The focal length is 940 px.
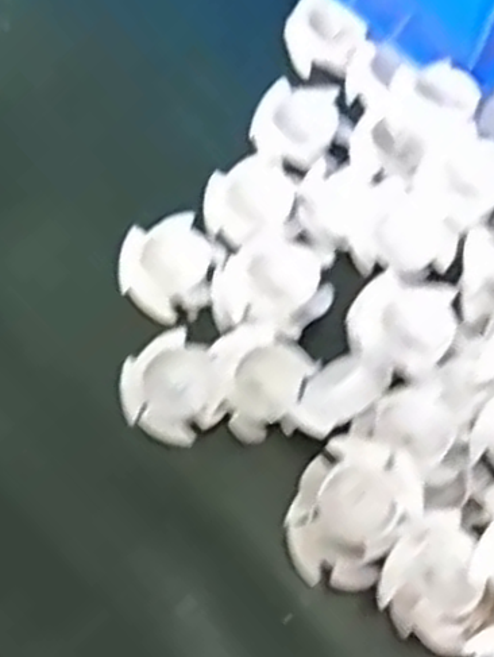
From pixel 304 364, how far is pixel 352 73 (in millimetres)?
141

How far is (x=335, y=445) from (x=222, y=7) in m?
0.24

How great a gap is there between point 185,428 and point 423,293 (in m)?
0.10

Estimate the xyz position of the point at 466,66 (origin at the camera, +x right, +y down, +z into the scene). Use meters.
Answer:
(0.089, -0.106, 0.405)

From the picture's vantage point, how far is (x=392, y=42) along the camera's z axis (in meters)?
0.42

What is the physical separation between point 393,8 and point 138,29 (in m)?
0.12

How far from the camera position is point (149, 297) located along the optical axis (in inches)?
14.74

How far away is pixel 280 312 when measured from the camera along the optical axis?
359mm

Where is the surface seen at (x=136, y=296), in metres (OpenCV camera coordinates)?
(-0.044, -0.012, 0.376)

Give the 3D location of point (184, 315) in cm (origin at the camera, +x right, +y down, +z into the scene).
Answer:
(-2.5, -0.5, 37.2)

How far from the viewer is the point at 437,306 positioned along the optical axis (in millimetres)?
361

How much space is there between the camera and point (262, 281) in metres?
0.36

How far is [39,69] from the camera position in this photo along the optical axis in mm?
437

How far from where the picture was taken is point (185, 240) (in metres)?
0.38

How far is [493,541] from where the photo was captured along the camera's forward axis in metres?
0.31

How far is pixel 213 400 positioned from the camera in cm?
34.5
